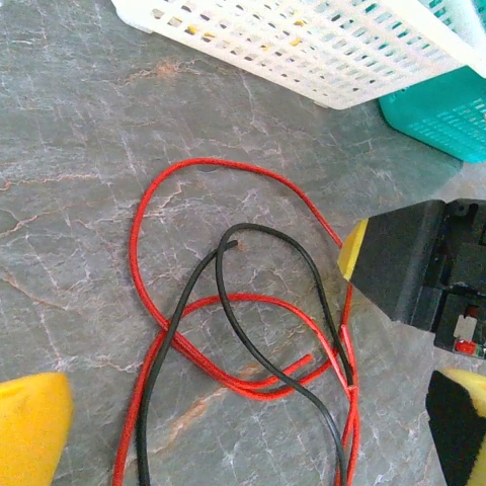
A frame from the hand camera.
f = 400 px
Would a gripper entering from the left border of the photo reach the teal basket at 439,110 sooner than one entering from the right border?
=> no
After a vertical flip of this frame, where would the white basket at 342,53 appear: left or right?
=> right
